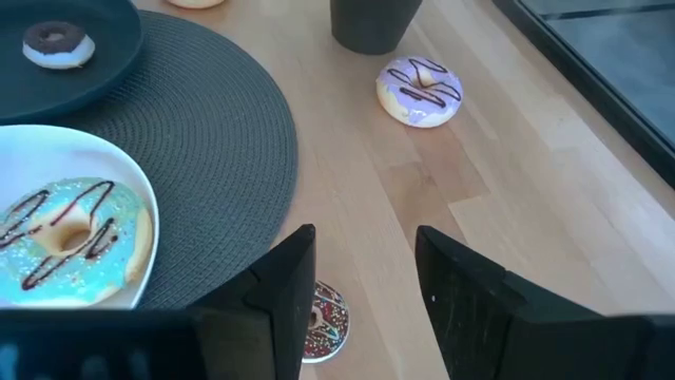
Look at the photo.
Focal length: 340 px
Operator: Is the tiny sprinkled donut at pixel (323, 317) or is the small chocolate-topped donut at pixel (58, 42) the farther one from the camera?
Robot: small chocolate-topped donut
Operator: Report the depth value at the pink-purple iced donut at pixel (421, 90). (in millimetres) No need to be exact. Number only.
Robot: 318
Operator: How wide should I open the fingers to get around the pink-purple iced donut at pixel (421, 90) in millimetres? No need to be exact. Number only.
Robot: 81
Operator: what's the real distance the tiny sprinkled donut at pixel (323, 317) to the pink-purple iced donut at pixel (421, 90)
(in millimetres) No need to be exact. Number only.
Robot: 220
